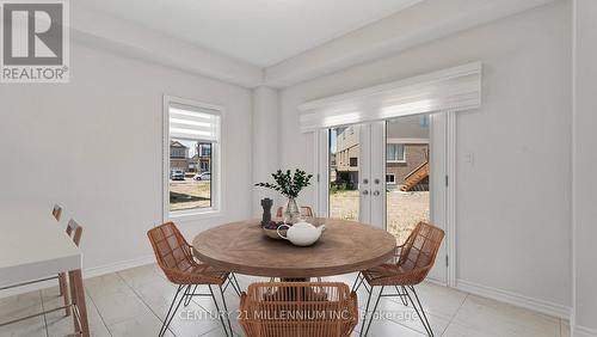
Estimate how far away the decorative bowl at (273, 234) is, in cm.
193.7
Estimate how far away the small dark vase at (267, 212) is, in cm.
228.3
